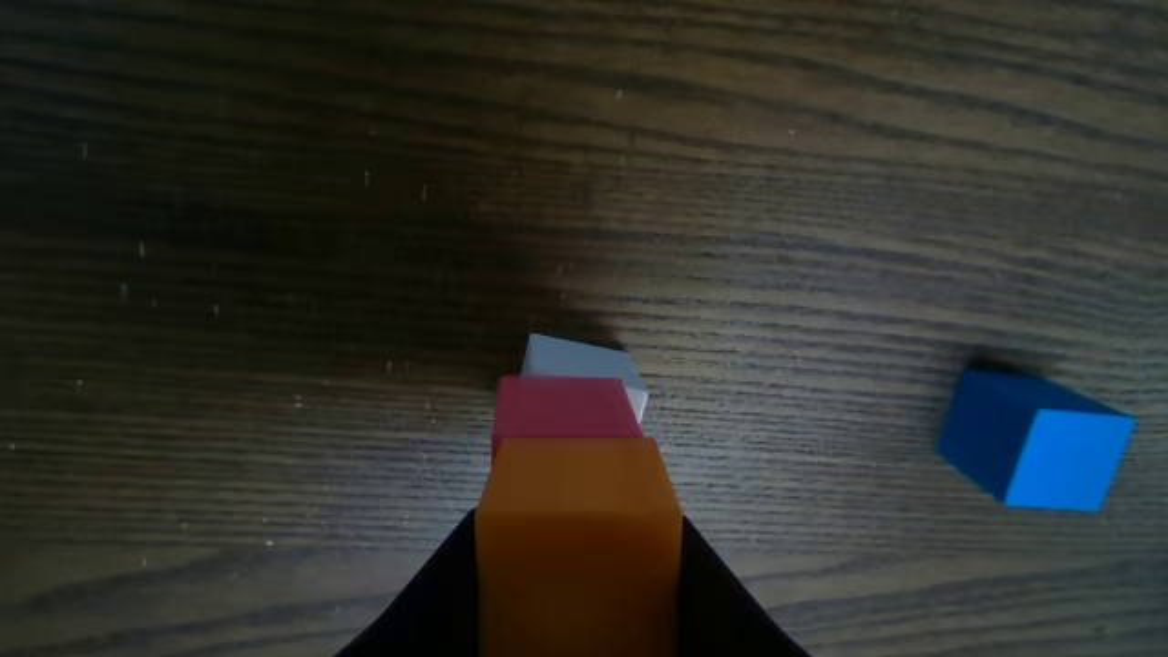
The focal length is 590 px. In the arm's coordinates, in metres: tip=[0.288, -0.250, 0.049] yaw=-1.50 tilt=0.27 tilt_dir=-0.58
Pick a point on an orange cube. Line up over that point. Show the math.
Orange cube: pixel (579, 530)
Going straight down, the gripper lands at: (572, 549)
Error right in the image ≈ -0.001 m
Error up in the image ≈ 0.013 m
Image right, in the arm's axes = (cos(yaw), sin(yaw)) = (cos(-1.50), sin(-1.50)) = (0.071, -0.997)
Image up, in the arm's axes = (-sin(yaw), cos(yaw)) = (0.997, 0.071)
Move = error right * image right + error up * image up = -0.001 * (0.071, -0.997) + 0.013 * (0.997, 0.071) = (0.013, 0.002) m
New position = tip + move = (0.288, -0.250) + (0.013, 0.002) = (0.301, -0.248) m
Distance to move = sqrt(0.013^2 + 0.002^2) = 0.013 m
Already lined up (within 0.02 m)? 0.013 < 0.02, so yes
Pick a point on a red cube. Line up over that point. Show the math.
Red cube: pixel (566, 409)
Going straight down, the gripper lands at: (572, 549)
Error right in the image ≈ 0.000 m
Error up in the image ≈ 0.016 m
Image right, in the arm's axes = (cos(yaw), sin(yaw)) = (cos(-1.50), sin(-1.50)) = (0.071, -0.997)
Image up, in the arm's axes = (-sin(yaw), cos(yaw)) = (0.997, 0.071)
Move = error right * image right + error up * image up = 0.000 * (0.071, -0.997) + 0.016 * (0.997, 0.071) = (0.016, 0.001) m
New position = tip + move = (0.288, -0.250) + (0.016, 0.001) = (0.304, -0.249) m
Distance to move = sqrt(0.016^2 + 0.001^2) = 0.016 m
Already lined up (within 0.02 m)? 0.016 < 0.02, so yes
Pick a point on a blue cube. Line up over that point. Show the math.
Blue cube: pixel (1035, 435)
Going straight down, the gripper lands at: (572, 549)
Error right in the image ≈ 0.112 m
Error up in the image ≈ -0.001 m
Image right, in the arm's axes = (cos(yaw), sin(yaw)) = (cos(-1.50), sin(-1.50)) = (0.071, -0.997)
Image up, in the arm's axes = (-sin(yaw), cos(yaw)) = (0.997, 0.071)
Move = error right * image right + error up * image up = 0.112 * (0.071, -0.997) + (-0.001) * (0.997, 0.071) = (0.007, -0.112) m
New position = tip + move = (0.288, -0.250) + (0.007, -0.112) = (0.295, -0.362) m
Distance to move = sqrt(0.007^2 + (-0.112)^2) = 0.112 m
Already lined up (within 0.02 m)? 0.112 >= 0.02, so no
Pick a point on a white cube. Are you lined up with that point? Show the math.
White cube: pixel (588, 358)
Going straight down, the gripper lands at: (572, 549)
Error right in the image ≈ 0.009 m
Error up in the image ≈ 0.015 m
Image right, in the arm's axes = (cos(yaw), sin(yaw)) = (cos(-1.50), sin(-1.50)) = (0.071, -0.997)
Image up, in the arm's axes = (-sin(yaw), cos(yaw)) = (0.997, 0.071)
Move = error right * image right + error up * image up = 0.009 * (0.071, -0.997) + 0.015 * (0.997, 0.071) = (0.016, -0.008) m
New position = tip + move = (0.288, -0.250) + (0.016, -0.008) = (0.304, -0.258) m
Distance to move = sqrt(0.016^2 + (-0.008)^2) = 0.018 m
Lined up (within 0.02 m)? 0.018 < 0.02, so yes
